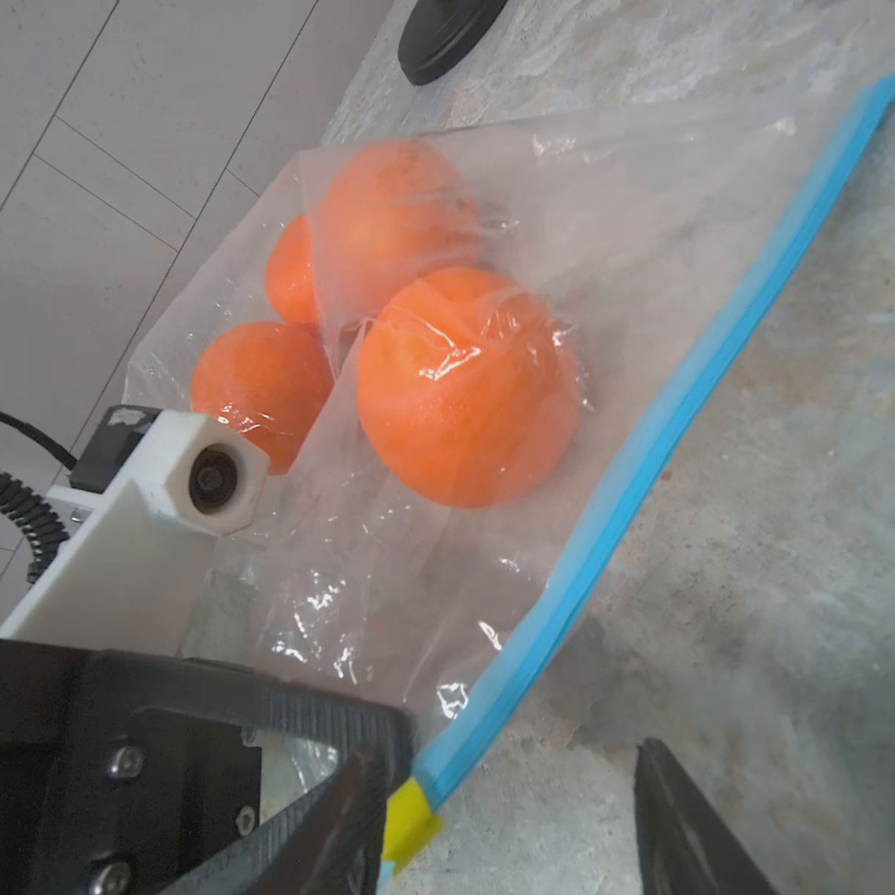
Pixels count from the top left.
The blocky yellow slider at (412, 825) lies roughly 0.025 meters from the fingertips.
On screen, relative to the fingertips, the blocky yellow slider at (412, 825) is lower.
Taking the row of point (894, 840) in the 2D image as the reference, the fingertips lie above it.
